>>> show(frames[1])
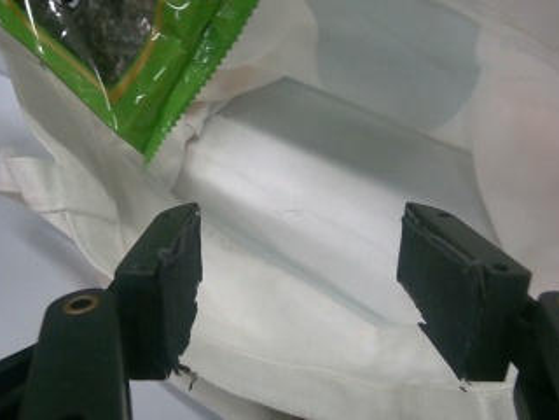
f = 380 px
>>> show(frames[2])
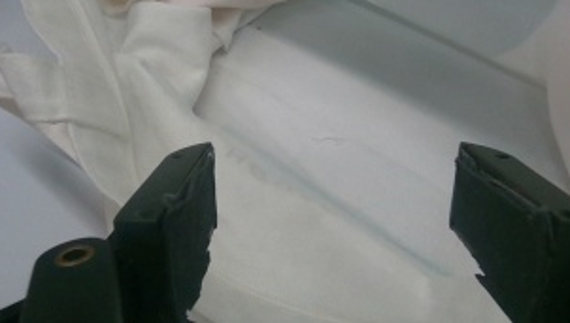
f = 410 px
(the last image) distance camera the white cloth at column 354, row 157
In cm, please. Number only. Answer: 20.6
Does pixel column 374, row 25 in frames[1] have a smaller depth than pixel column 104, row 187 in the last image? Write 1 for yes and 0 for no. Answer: 0
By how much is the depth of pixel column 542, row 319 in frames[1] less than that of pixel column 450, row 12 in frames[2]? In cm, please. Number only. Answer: 13.8
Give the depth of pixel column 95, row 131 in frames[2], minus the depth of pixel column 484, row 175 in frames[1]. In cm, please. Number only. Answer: -3.8
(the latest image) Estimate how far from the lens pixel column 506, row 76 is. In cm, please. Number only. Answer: 21.3
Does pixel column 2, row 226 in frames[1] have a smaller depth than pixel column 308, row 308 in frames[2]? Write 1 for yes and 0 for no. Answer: 0
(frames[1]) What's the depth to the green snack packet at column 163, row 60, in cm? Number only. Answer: 13.4
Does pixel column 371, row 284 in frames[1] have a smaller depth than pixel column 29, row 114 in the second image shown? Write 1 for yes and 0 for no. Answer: 0
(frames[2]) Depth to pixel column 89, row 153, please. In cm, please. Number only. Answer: 15.3
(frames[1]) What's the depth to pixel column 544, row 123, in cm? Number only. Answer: 16.8
